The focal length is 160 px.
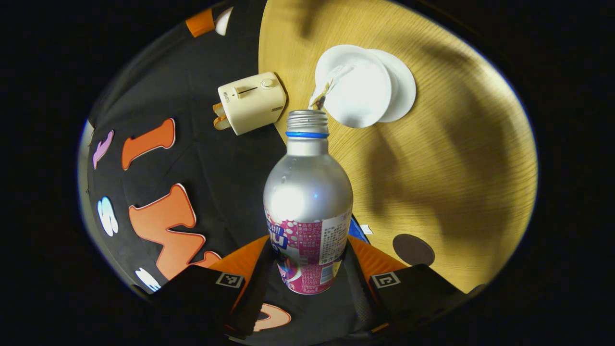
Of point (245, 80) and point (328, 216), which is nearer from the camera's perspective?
point (328, 216)

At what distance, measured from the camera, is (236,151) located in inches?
16.71

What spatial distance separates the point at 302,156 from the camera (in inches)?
3.48

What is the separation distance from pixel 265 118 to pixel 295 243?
390mm

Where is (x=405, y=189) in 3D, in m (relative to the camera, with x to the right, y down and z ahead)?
(0.121, 0.020, 0.161)

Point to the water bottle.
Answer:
[307, 202]

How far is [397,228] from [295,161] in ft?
0.678

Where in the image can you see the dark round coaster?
[413, 249]

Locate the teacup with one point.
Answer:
(354, 87)

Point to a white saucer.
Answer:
[403, 87]

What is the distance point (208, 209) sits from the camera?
0.378 m

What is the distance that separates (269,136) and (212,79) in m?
0.306

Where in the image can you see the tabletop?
[457,158]

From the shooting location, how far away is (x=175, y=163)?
0.332 meters

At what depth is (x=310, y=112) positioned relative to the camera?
82mm

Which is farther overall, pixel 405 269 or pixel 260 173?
pixel 260 173

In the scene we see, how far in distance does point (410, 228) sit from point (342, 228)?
0.490ft

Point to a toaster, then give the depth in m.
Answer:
(252, 102), 0.309 m

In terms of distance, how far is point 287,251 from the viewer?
93 mm

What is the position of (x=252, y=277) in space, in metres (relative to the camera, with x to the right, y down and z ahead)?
(-0.033, 0.071, 0.069)

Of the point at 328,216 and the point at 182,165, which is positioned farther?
the point at 182,165

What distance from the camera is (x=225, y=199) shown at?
40.7 cm

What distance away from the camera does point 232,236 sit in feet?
1.217
